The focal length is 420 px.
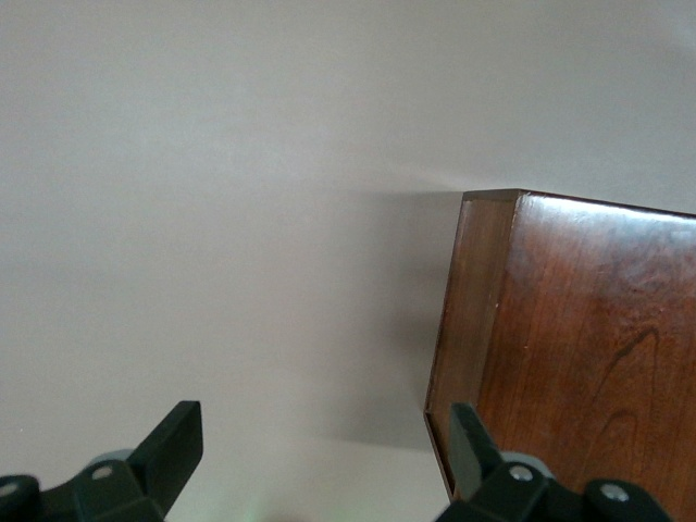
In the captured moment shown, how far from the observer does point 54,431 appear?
0.673 meters

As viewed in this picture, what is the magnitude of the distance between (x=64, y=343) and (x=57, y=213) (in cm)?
20.0

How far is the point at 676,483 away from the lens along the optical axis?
0.440 metres

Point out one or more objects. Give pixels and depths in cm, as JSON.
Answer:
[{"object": "box", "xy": [566, 326], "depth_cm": 41.5}]

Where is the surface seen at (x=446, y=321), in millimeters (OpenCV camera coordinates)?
(135, 79, 600)

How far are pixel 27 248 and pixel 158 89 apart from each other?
31.0cm

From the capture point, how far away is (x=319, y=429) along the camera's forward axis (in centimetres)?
66.7

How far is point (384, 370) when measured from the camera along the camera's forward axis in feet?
2.130

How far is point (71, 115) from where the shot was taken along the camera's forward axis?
59.6 centimetres

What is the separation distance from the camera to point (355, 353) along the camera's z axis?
0.646 metres

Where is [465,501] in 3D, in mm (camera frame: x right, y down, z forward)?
(24, 49, 87)

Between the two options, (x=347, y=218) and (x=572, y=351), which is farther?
(x=347, y=218)

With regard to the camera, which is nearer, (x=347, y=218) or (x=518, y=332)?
(x=518, y=332)

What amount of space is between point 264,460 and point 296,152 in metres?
0.485

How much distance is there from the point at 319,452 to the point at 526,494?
633 mm

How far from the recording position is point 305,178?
0.606 m

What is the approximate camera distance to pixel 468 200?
57.5cm

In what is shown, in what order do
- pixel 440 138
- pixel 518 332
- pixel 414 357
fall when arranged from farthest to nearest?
1. pixel 414 357
2. pixel 440 138
3. pixel 518 332
